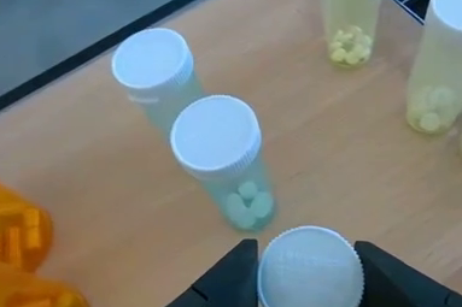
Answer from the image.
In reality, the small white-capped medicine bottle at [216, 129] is 2.3 cm wide.
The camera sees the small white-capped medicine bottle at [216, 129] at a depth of 11.8 cm.
